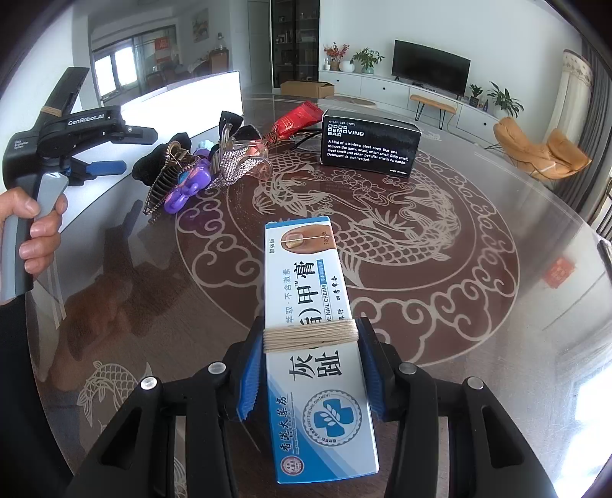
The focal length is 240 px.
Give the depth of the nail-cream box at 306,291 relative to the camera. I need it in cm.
12.1
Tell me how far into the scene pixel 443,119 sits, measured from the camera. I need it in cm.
196.5
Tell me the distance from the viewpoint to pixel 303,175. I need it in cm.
24.4
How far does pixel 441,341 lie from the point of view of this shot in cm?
12.9
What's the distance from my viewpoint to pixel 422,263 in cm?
16.8
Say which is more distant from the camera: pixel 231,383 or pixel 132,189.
pixel 132,189
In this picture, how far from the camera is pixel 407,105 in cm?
211.1
